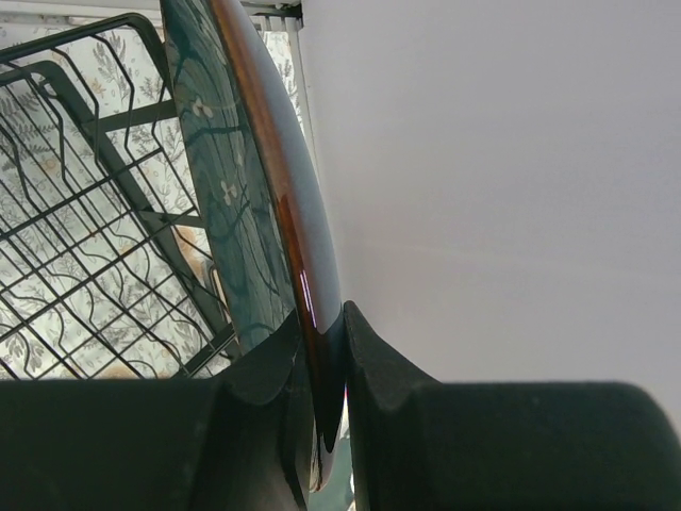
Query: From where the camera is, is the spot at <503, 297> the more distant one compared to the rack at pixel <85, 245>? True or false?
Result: True.
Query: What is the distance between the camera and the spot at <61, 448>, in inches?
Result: 1.2 inches.
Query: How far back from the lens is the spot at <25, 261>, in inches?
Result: 15.9 inches.
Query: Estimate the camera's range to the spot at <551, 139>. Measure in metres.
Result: 0.459 metres.
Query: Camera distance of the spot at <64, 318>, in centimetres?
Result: 43.4 centimetres.
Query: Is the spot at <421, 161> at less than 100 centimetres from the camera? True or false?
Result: True.
